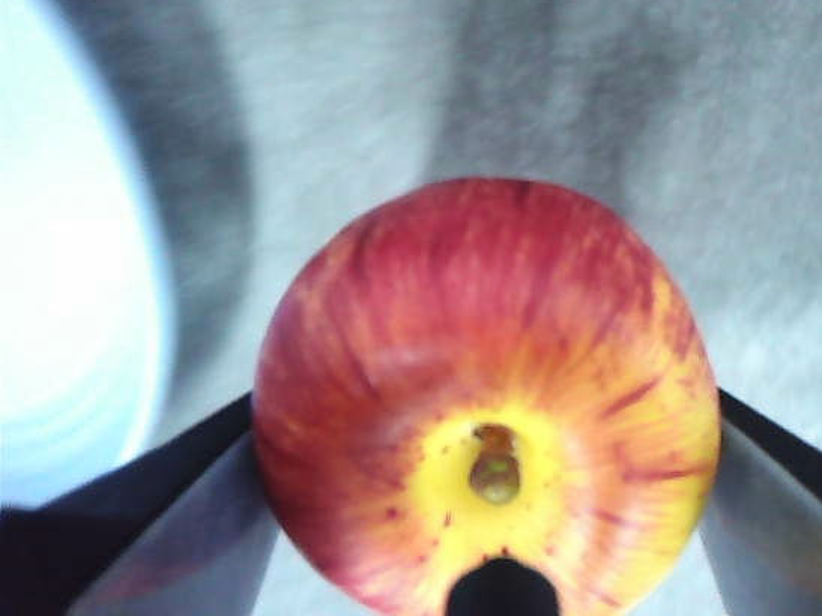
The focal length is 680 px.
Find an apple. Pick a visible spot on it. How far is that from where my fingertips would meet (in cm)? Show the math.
Where the fingertips would meet: at (492, 384), depth ≈ 13.4 cm
Apple: at (489, 392), depth ≈ 8.1 cm
Forward = object depth - fingertip depth = 8.1 - 13.4 = -5.3 cm
Right of the fingertips ≈ 0.0 cm
Down from the fingertips ≈ -0.9 cm
Total distance = √(forward² + right² + down²) = √((-5.3)² + 0.0² + (-0.9)²) = 5.4 cm
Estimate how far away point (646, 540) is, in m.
0.088
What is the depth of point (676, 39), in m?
0.132
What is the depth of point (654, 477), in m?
0.086
